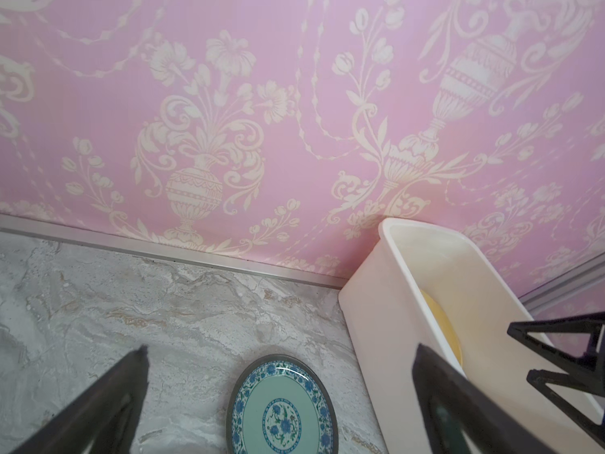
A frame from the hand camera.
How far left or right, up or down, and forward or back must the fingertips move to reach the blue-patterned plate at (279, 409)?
right by 0.1 inches, down by 11.8 inches, forward by 5.9 inches

